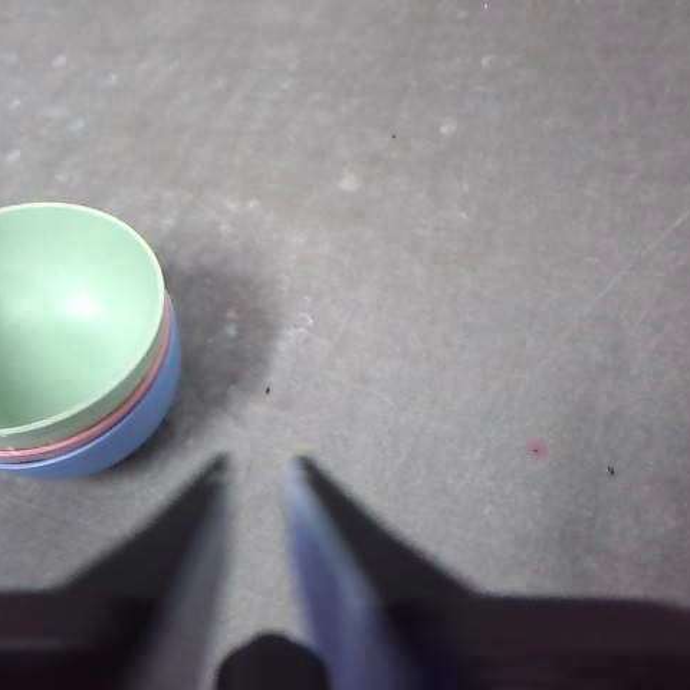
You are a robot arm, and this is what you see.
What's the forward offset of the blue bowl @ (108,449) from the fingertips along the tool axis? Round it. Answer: The remaining forward travel before the fingers are even with the blue bowl @ (108,449) is 19 centimetres.
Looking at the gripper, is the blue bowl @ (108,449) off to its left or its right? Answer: To line up with the blue bowl @ (108,449), the gripper must shift left.
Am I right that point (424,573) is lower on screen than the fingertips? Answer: Yes.
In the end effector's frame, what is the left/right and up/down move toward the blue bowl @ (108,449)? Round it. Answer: To line the gripper up with the blue bowl @ (108,449) in its own frame, it should move 8 centimetres to the left and 11 centimetres down.
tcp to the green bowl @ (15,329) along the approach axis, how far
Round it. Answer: To be level with the green bowl @ (15,329), the gripper must still advance 28 centimetres.
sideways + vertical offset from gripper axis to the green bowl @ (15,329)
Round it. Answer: Aligning the claw with the green bowl @ (15,329) in the gripper's frame takes 16 centimetres to the left and 7 centimetres down.
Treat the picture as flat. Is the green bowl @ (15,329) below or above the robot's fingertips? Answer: The green bowl @ (15,329) appears above the robot's fingertips in the picture.
